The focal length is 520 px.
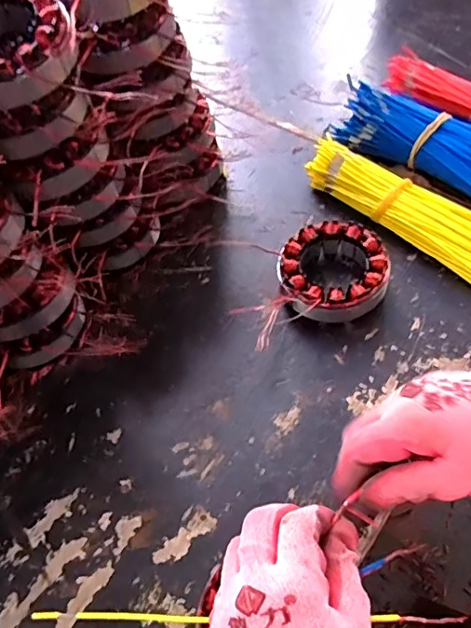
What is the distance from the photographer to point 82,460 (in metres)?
0.374

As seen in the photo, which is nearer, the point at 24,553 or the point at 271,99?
the point at 24,553

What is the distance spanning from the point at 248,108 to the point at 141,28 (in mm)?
210

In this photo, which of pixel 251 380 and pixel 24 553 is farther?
pixel 251 380

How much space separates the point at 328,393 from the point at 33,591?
242 mm

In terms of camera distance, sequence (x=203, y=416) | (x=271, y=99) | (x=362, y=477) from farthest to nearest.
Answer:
(x=271, y=99) → (x=203, y=416) → (x=362, y=477)

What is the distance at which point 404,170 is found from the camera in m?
0.512

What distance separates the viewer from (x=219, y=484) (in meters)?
0.353

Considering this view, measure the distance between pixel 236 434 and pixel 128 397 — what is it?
9.1 cm

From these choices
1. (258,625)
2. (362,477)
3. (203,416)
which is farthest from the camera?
(203,416)

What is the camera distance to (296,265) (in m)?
0.426

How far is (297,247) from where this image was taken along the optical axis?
0.437 metres

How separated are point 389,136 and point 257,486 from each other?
0.346m

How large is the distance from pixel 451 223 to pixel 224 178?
218 mm

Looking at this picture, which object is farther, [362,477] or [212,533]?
[212,533]

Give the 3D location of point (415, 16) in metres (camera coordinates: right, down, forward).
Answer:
(0.216, -0.348, 0.672)

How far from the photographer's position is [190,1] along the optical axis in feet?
2.450

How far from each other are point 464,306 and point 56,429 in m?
0.333

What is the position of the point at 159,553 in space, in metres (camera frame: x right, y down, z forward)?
(-0.050, 0.157, 0.326)

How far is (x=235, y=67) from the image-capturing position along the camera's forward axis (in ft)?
2.074

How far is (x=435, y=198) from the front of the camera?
0.463m

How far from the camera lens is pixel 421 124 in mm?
493

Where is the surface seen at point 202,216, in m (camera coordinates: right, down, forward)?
(-0.030, -0.089, 0.514)
